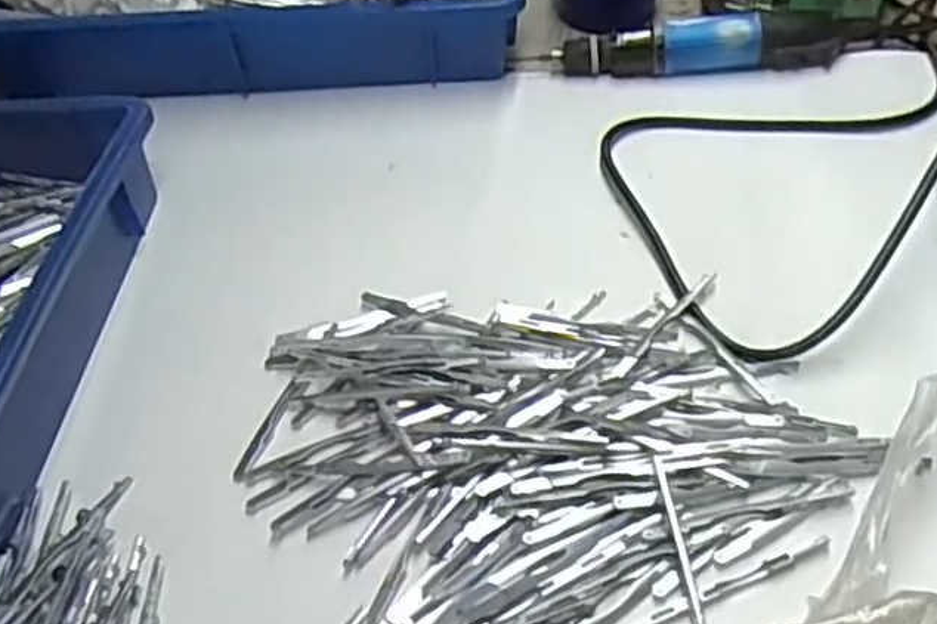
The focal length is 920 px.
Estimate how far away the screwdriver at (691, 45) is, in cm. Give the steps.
Edges: (508, 57), (876, 33)
Physical size across the line of sight ≈ 27.2 cm
Size in pixels = √((876 - 508)² + (57 - 33)²) = 369 px
Depth = focal length × physical size / size in pixels = 920 × 27.2 / 369 = 67.8 cm
